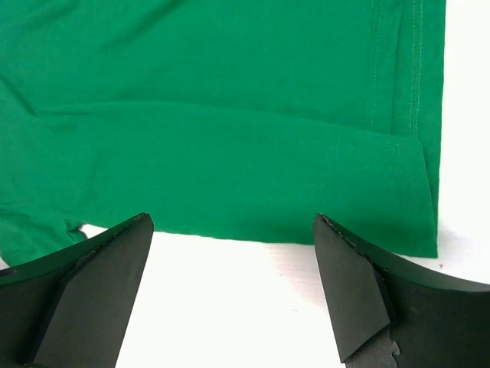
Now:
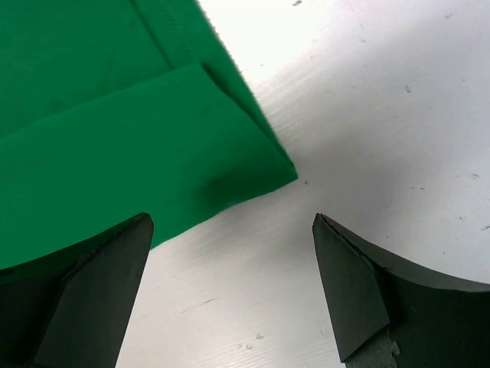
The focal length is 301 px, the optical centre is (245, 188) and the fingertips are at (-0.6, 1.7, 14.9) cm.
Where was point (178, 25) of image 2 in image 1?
[416, 108]
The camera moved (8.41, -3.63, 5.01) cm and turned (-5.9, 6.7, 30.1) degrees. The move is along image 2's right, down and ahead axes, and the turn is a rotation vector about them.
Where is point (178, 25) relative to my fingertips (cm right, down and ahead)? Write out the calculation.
In image 1: (416, 108)
Lens distortion: small
Corrected for the turn = (416, 108) rotated by (5.9, -6.7, -30.1) degrees = (311, 13)
Shift in x = 311 - 178 = 133 px
Pixels from centre = 311 - 245 = 66 px
Depth = (focal length · move right - pixels from centre · move ahead) / shift = (301 · 8.41 - 66 · 5.01) / 133 = (2531.41 - 330.66) / 133 = 2200.75 / 133 = 16.5 cm
Right of the camera = (x - centre x) · depth / focal length = (178 - 245) · 16.5 / 301 = -3.7 cm
Down from the camera = (y - centre y) · depth / focal length = (25 - 188) · 16.5 / 301 = -8.9 cm
From the fingertips = (right, down, depth) - fingertips = (-3.7, -8.9, 16.5) - (-0.6, 1.7, 14.9) = (-3.1, -10.6, 1.6) cm
Between the fingers? no
